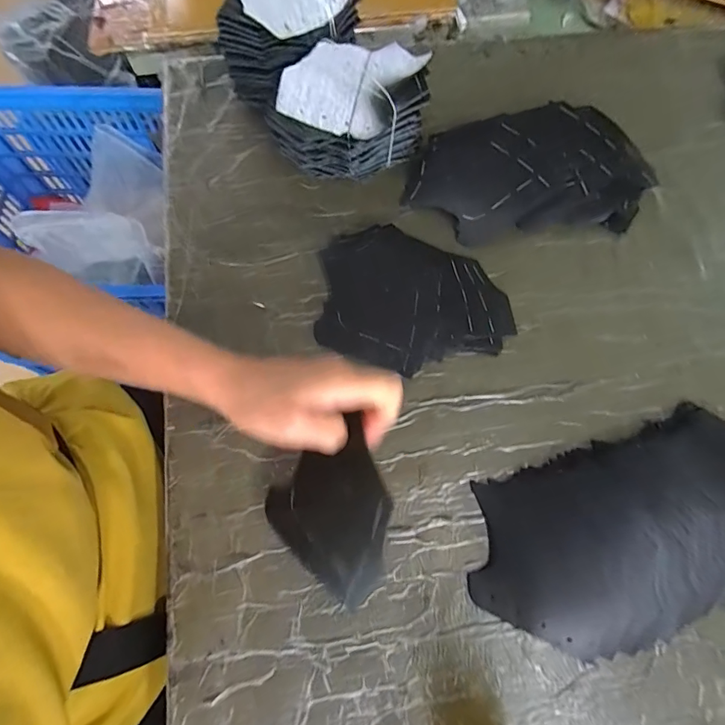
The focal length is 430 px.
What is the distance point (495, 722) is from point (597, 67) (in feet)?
2.282

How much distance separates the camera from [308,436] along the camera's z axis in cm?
27.1

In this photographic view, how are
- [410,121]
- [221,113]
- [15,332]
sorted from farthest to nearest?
[221,113], [410,121], [15,332]

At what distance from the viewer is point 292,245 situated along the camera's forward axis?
43.9 cm

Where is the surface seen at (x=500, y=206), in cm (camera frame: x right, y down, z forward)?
(13.8, -15.6, 43.0)

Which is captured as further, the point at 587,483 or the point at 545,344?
the point at 545,344

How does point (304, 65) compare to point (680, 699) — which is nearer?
point (680, 699)

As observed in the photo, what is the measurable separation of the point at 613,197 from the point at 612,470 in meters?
0.279

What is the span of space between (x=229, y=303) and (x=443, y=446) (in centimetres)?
24.1

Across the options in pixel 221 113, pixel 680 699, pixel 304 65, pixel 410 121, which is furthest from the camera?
pixel 221 113

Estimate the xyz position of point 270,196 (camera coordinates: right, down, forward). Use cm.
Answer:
(-9.8, -17.7, 45.4)

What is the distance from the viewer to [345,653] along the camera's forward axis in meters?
0.323

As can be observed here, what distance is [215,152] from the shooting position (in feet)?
1.538

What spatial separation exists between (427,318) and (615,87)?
0.413 meters

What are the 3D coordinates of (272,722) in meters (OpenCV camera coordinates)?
(-0.065, 0.258, 0.305)

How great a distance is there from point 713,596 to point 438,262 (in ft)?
1.189

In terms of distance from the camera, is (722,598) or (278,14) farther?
(278,14)

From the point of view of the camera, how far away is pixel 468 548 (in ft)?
1.159

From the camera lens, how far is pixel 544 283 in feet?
1.451

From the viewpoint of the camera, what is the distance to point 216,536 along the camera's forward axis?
343 millimetres

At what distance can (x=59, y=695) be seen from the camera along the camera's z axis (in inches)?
9.80

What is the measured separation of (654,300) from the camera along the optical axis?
44.0 centimetres
